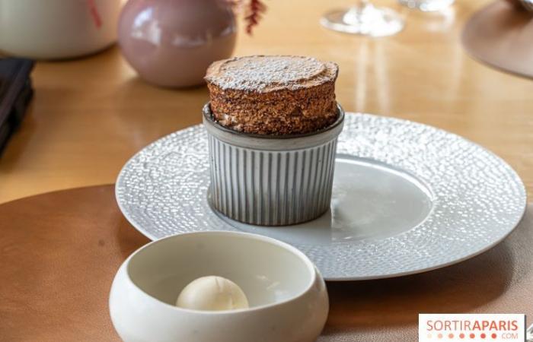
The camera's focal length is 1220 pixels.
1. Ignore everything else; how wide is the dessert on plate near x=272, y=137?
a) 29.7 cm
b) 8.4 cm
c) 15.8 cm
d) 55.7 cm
b) 8.4 cm
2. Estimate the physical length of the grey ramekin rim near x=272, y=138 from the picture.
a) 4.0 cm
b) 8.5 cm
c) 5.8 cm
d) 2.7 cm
b) 8.5 cm
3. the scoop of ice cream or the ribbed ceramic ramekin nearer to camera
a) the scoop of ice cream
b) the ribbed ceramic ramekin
a) the scoop of ice cream
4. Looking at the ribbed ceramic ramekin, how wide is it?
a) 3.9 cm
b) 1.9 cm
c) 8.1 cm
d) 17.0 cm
c) 8.1 cm
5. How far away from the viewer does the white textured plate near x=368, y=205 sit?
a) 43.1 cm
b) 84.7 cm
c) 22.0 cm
b) 84.7 cm
